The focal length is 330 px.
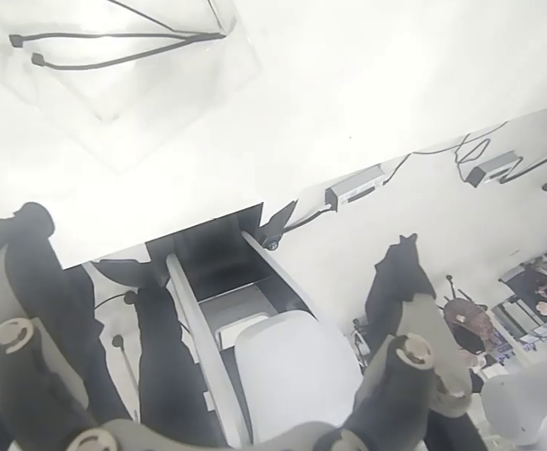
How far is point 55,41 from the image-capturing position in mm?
145

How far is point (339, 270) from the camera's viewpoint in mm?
2575

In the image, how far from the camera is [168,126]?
0.208 m

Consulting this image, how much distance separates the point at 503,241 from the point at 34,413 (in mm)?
4571

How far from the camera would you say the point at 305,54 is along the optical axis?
0.222 meters

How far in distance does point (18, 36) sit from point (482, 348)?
4592 millimetres

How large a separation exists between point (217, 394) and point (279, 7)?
51.5 cm

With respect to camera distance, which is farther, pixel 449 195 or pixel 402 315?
pixel 449 195

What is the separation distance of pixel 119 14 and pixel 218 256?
2.327 feet

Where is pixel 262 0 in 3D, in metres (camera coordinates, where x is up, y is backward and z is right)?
(0.121, -0.183, -0.008)

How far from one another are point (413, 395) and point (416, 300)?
0.032 m

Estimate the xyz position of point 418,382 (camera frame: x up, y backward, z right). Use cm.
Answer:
(-3.5, -7.9, 3.1)

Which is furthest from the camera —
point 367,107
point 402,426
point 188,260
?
point 188,260

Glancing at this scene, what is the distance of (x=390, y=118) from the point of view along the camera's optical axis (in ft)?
1.039

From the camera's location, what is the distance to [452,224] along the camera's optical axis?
9.410 feet

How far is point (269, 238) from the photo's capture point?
99.7 centimetres

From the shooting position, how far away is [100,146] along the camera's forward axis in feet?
0.637

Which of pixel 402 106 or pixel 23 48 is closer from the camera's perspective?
pixel 23 48

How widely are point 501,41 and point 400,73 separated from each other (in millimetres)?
99

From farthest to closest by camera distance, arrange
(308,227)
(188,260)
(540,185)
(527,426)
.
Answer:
1. (540,185)
2. (308,227)
3. (188,260)
4. (527,426)

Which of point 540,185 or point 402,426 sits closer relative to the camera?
point 402,426

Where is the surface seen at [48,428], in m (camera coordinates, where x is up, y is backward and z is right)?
(-0.041, -0.059, -0.045)

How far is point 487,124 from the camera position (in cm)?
41.1
